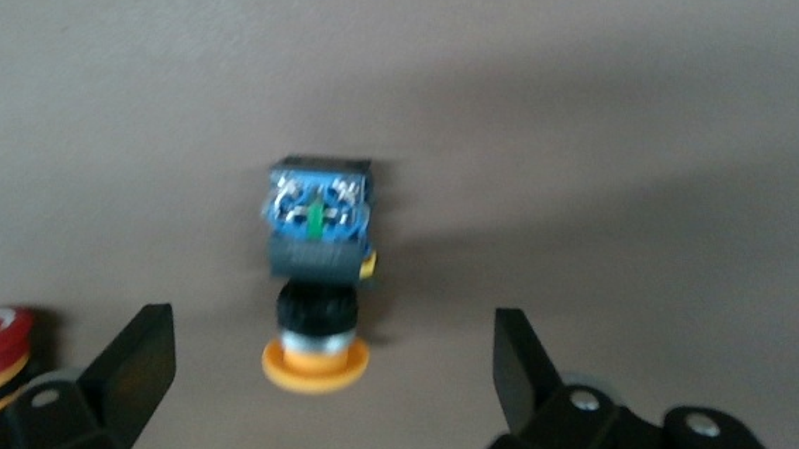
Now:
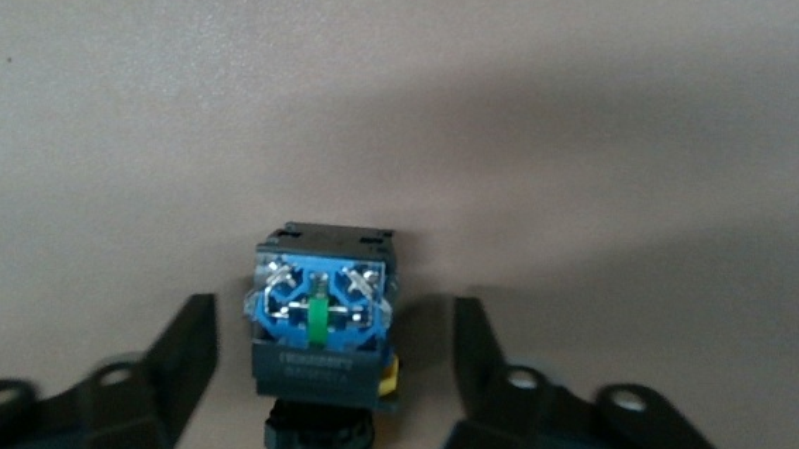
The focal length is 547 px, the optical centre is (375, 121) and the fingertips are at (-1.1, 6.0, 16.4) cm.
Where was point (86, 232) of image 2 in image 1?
[130, 166]
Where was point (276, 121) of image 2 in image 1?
[282, 76]
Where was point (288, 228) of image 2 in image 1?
[291, 158]
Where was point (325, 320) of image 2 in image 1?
[320, 221]
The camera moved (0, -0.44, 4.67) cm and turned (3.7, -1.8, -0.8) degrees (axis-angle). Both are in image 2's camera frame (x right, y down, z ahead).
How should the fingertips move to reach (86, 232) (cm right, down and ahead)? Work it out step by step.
In image 1: (130, 166)
Lens distortion: small
Without the rotation = (130, 166) rotated by (-3.7, 1.8, 0.8) degrees = (148, 198)
Parallax in x = 148 - 86 = 62 px
Pixels from centre = 148 - 375 = -227 px
Depth = (focal length * move right - pixels from centre * move ahead) / parallax = (547 * 0 - (-227) * 4.67) / 62 = (0 - (-1060.09)) / 62 = 1060.09 / 62 = 17.1 cm
Right of the camera = (x - centre x) * depth / focal length = (86 - 375) * 17.1 / 547 = -9.0 cm
Down from the camera = (y - centre y) * depth / focal length = (232 - 121) * 17.1 / 547 = 3.5 cm
Offset = (right, down, depth) - fingertips = (-9.0, 3.5, 17.1) - (-1.1, 6.0, 16.4) = (-7.9, -2.5, 0.7) cm
Between the fingers? no
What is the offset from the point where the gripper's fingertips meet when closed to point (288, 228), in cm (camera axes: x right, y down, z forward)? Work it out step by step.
In image 1: (291, 158)
Lens distortion: small
Without the rotation = (291, 158) rotated by (-3.7, 1.8, 0.8) degrees = (307, 192)
Parallax in y = 192 - 228 = -36 px
Pixels from centre = 192 - 121 = 71 px
Depth = (focal length * move down - pixels from centre * move ahead) / parallax = (547 * (-0.44) - 71 * 4.67) / (-36) = (-240.68 - 331.57) / (-36) = -572.25 / (-36) = 15.9 cm
Right of the camera = (x - centre x) * depth / focal length = (288 - 375) * 15.9 / 547 = -2.5 cm
Down from the camera = (y - centre y) * depth / focal length = (228 - 121) * 15.9 / 547 = 3.1 cm
Offset = (right, down, depth) - fingertips = (-2.5, 3.1, 15.9) - (-1.1, 6.0, 16.4) = (-1.4, -2.9, -0.5) cm
Between the fingers? no
